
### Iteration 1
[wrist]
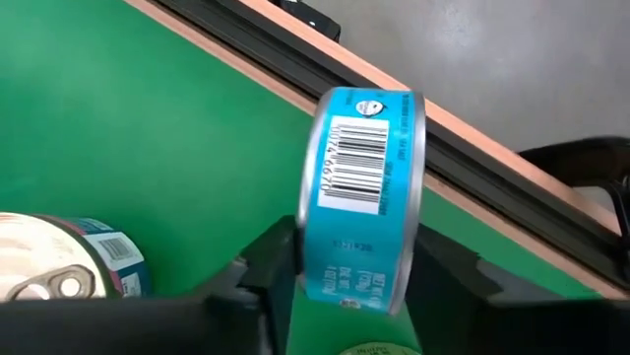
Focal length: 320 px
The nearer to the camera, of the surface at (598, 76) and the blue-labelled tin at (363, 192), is the blue-labelled tin at (363, 192).
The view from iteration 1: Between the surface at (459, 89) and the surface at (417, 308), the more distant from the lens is the surface at (459, 89).
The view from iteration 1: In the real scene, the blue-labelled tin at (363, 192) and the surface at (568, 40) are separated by 125.4 cm, point to point.

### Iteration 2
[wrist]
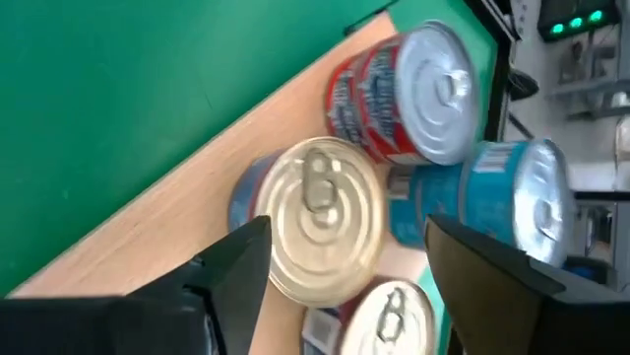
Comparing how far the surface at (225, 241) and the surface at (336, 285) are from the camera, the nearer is the surface at (225, 241).
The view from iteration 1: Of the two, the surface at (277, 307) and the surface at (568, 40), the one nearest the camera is the surface at (277, 307).
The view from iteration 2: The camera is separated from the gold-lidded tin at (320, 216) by 17.5 cm.

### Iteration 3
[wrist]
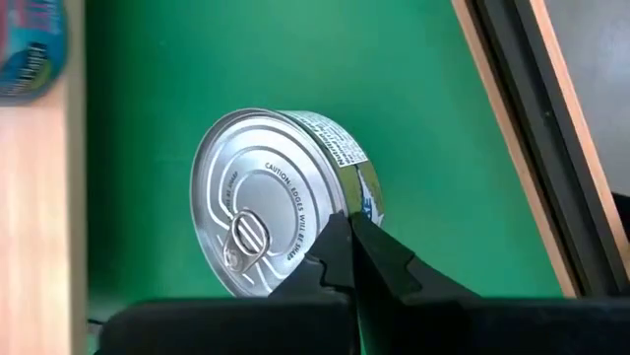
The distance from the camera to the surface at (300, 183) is 11.7 cm.
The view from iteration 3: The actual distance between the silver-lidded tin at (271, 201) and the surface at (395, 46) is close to 12.1 cm.
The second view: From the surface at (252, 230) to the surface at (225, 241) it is 1.1 cm.
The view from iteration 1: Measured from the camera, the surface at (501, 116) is 94.0 cm away.
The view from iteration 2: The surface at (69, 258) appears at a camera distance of 13.7 cm.
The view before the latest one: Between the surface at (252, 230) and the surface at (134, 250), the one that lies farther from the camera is the surface at (134, 250).
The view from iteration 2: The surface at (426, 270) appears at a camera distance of 28.9 cm.
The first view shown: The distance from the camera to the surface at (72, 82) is 17.3 cm.
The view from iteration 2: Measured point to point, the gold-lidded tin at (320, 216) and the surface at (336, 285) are 3.8 cm apart.
